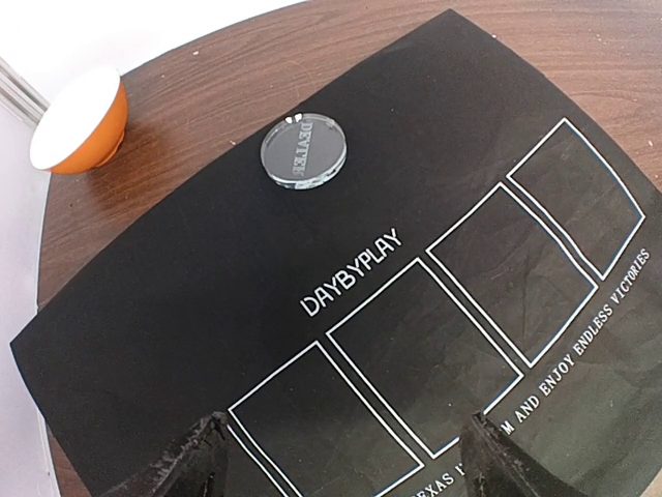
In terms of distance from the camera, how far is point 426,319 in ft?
0.628

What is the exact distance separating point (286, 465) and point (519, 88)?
12.11 inches

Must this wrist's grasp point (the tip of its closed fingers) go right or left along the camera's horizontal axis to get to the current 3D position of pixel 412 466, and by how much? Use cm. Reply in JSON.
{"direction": "right", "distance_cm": 3.9}

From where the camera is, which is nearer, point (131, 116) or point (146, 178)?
point (146, 178)

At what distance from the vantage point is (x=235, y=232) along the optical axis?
224mm

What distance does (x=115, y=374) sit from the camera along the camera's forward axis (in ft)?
0.665

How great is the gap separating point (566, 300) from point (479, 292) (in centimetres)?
5.9

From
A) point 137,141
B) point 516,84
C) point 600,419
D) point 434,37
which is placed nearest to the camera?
point 600,419

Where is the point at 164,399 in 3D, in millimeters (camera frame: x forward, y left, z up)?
(194, 114, -91)

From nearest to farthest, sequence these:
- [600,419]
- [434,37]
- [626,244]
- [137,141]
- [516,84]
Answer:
1. [600,419]
2. [626,244]
3. [516,84]
4. [434,37]
5. [137,141]

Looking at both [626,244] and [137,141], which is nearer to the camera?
[626,244]

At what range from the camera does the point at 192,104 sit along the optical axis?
28.1cm

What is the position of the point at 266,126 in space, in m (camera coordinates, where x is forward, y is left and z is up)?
(0.250, 0.057, 0.101)

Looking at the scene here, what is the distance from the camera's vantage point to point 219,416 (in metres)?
0.188

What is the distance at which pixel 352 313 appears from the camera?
0.198m

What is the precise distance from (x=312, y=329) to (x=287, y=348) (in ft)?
0.062

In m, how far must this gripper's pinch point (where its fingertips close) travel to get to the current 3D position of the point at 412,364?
0.099

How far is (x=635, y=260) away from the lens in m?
0.181

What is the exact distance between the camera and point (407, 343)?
189 mm

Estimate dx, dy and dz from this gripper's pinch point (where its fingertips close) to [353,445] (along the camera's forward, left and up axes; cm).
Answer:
(8.2, -0.6, -5.2)

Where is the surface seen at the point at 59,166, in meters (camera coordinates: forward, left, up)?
(0.223, 0.241, 0.079)

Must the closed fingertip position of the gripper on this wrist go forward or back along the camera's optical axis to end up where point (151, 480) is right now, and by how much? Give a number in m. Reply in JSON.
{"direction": "back", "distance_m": 0.037}

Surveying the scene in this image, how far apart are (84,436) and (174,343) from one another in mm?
116

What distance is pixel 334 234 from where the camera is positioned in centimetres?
21.4

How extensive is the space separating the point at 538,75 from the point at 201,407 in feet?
1.132

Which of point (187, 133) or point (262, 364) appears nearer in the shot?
point (262, 364)

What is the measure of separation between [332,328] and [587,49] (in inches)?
14.50
